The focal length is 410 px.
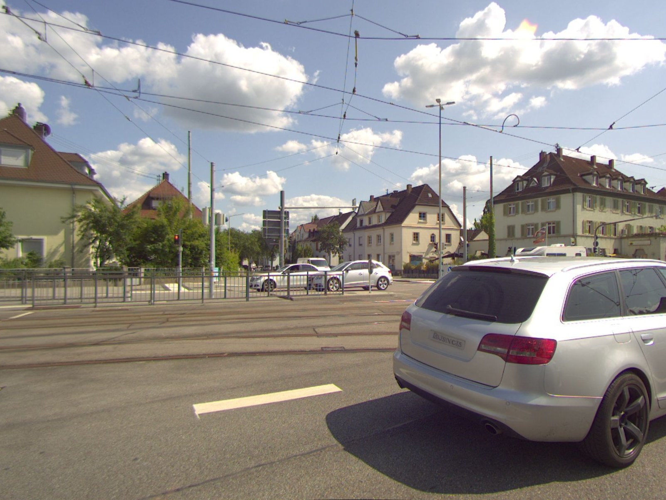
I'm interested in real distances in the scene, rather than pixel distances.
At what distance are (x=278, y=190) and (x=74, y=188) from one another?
12963mm

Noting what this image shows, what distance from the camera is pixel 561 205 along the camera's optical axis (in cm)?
4819

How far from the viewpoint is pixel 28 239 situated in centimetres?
2704

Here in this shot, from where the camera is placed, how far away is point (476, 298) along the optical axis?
257cm

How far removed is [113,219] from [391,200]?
45466 millimetres

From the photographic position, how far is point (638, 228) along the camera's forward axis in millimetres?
53017

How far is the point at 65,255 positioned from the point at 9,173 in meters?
5.47

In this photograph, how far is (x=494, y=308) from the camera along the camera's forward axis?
8.41ft

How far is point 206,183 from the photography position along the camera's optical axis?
2553cm

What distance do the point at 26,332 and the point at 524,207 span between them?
5566 cm

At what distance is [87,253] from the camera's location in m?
28.1

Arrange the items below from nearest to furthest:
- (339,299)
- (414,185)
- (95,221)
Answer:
1. (339,299)
2. (95,221)
3. (414,185)

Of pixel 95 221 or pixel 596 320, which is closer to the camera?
pixel 596 320

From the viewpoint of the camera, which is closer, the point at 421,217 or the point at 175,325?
the point at 175,325

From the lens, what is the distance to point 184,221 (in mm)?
30404

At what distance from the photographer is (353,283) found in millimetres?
19219

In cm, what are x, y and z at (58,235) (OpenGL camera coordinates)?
(-1742, 87, -2742)

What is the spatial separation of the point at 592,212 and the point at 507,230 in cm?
1074

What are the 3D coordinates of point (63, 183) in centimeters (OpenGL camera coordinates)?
(-1697, 401, -2724)

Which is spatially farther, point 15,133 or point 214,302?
point 15,133

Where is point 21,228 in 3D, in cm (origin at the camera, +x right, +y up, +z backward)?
(-1912, 124, -2672)

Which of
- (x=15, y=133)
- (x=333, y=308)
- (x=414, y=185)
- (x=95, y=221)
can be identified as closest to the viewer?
(x=333, y=308)

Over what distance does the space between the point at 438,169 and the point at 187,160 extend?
21.1 meters
